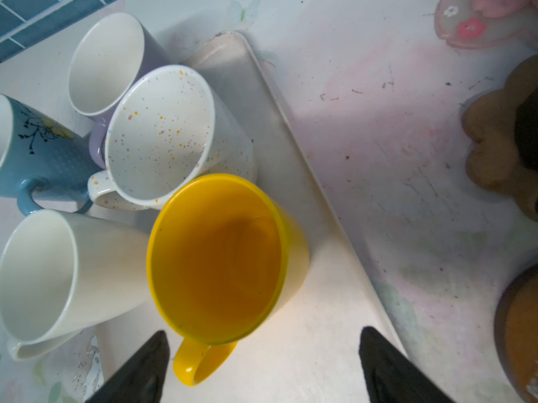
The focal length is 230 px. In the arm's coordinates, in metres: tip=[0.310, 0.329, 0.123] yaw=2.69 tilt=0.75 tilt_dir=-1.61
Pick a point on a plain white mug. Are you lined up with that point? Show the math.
Plain white mug: pixel (38, 275)
Going straight down, the gripper lands at: (304, 298)
Gap right in the image: about -0.183 m
Gap up in the image: about 0.017 m
Image right, in the arm's axes = (cos(yaw), sin(yaw)) = (cos(2.69), sin(2.69)) = (-0.900, 0.436)
Image up, in the arm's axes = (-sin(yaw), cos(yaw)) = (-0.436, -0.900)
Move = gap right * image right + gap up * image up = -0.183 * (-0.900, 0.436) + 0.017 * (-0.436, -0.900) = (0.157, -0.095) m
New position = tip + move = (0.310, 0.329) + (0.157, -0.095) = (0.467, 0.234) m
Length of the move = sqrt(0.157^2 + (-0.095)^2) = 0.184 m
Lined up (within 0.02 m)? 0.184 >= 0.02, so no
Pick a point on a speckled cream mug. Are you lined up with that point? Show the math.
Speckled cream mug: pixel (161, 136)
Going straight down, the gripper lands at: (304, 298)
Gap right in the image: about -0.106 m
Gap up in the image: about 0.124 m
Image right, in the arm's axes = (cos(yaw), sin(yaw)) = (cos(2.69), sin(2.69)) = (-0.900, 0.436)
Image up, in the arm's axes = (-sin(yaw), cos(yaw)) = (-0.436, -0.900)
Move = gap right * image right + gap up * image up = -0.106 * (-0.900, 0.436) + 0.124 * (-0.436, -0.900) = (0.041, -0.158) m
New position = tip + move = (0.310, 0.329) + (0.041, -0.158) = (0.351, 0.171) m
Length of the move = sqrt(0.041^2 + (-0.158)^2) = 0.163 m
Lined up (within 0.02 m)? 0.163 >= 0.02, so no
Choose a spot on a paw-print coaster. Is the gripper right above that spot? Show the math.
Paw-print coaster: pixel (489, 146)
Going straight down, the gripper lands at: (304, 298)
Gap right in the image: about 0.140 m
Gap up in the image: about 0.110 m
Image right, in the arm's axes = (cos(yaw), sin(yaw)) = (cos(2.69), sin(2.69)) = (-0.900, 0.436)
Image up, in the arm's axes = (-sin(yaw), cos(yaw)) = (-0.436, -0.900)
Move = gap right * image right + gap up * image up = 0.140 * (-0.900, 0.436) + 0.110 * (-0.436, -0.900) = (-0.174, -0.038) m
New position = tip + move = (0.310, 0.329) + (-0.174, -0.038) = (0.136, 0.291) m
Length of the move = sqrt((-0.174)^2 + (-0.038)^2) = 0.178 m
Lined up (within 0.02 m)? 0.178 >= 0.02, so no
